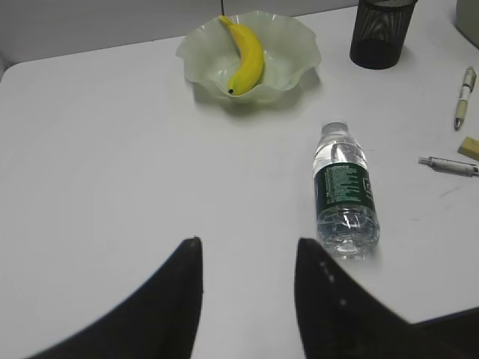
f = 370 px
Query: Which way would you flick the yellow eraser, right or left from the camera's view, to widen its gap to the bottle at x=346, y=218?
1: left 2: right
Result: 2
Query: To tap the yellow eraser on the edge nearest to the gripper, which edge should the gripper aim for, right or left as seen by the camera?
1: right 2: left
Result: 2
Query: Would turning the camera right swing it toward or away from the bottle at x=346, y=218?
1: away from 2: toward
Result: 2
